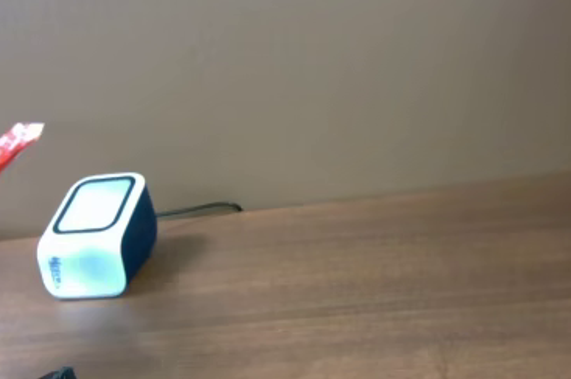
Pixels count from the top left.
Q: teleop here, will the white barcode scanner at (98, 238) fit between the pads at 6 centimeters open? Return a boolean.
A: False
